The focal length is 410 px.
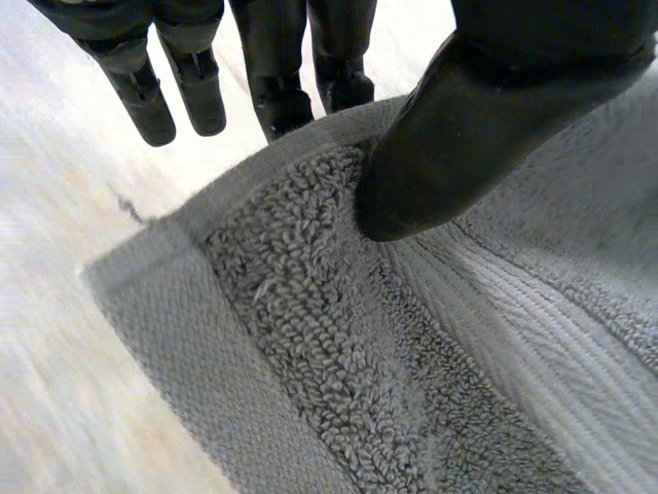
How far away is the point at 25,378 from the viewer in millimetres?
485

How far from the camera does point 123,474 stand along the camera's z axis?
46.7cm

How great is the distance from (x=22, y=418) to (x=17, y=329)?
0.11 meters

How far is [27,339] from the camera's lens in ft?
1.64

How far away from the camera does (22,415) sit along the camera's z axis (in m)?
0.47

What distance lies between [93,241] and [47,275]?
0.07 meters

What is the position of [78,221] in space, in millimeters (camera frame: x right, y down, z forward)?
(-344, -39, 548)

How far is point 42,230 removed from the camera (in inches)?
21.21

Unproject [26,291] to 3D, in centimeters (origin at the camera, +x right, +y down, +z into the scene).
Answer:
(-39.1, 5.3, 51.5)

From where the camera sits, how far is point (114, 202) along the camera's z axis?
561mm

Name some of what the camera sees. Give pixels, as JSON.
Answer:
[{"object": "towel", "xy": [339, 360]}]

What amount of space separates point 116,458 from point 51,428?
0.08 m

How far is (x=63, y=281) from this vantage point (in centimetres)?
52.5

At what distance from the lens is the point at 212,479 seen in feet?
1.57
